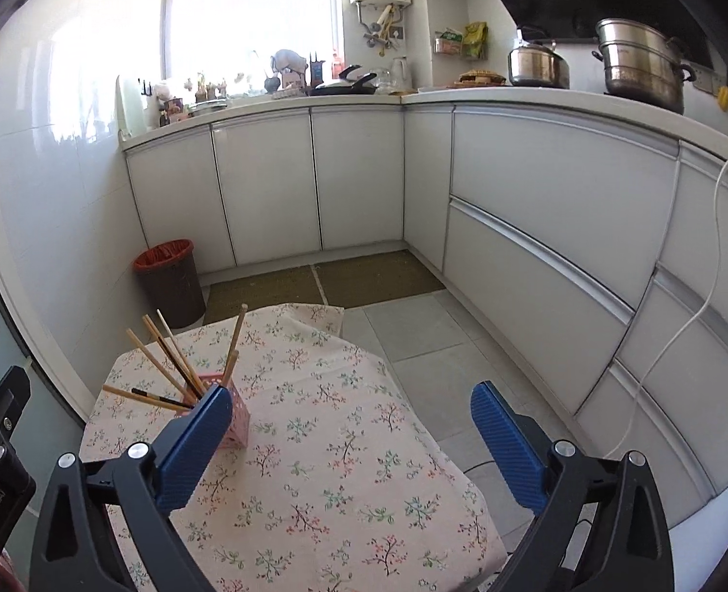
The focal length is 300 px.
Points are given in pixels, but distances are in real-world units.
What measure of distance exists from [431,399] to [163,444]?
77.0 cm

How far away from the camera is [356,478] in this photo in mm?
345

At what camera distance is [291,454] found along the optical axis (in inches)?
14.76

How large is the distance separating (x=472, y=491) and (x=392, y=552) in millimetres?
142

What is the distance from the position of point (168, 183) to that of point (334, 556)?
4.260 ft

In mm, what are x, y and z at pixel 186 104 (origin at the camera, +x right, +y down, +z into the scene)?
(-983, -1093, 1197)

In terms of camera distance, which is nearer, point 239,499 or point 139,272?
point 239,499

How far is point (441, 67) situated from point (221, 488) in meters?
1.83

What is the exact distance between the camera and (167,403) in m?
0.30

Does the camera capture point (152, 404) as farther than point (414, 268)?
No

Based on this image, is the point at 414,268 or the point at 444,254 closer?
the point at 444,254

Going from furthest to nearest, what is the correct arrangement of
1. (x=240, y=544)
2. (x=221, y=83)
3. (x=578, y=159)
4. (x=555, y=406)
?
(x=221, y=83) → (x=555, y=406) → (x=578, y=159) → (x=240, y=544)

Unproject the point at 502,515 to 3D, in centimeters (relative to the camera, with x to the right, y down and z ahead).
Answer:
(30.8, 46.9, 46.1)

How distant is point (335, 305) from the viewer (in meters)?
1.14

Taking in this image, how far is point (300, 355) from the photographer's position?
552 mm

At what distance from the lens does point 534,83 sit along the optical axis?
65.4 centimetres

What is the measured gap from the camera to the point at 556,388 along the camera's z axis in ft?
2.04

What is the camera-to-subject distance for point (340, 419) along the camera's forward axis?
43.0 centimetres

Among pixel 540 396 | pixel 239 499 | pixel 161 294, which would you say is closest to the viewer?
pixel 239 499

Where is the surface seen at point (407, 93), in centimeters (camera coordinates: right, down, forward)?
(23.0, -103.1, 125.4)

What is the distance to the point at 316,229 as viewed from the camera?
50.95 inches

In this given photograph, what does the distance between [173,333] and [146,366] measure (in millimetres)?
579

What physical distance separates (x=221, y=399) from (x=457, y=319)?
3.360 ft
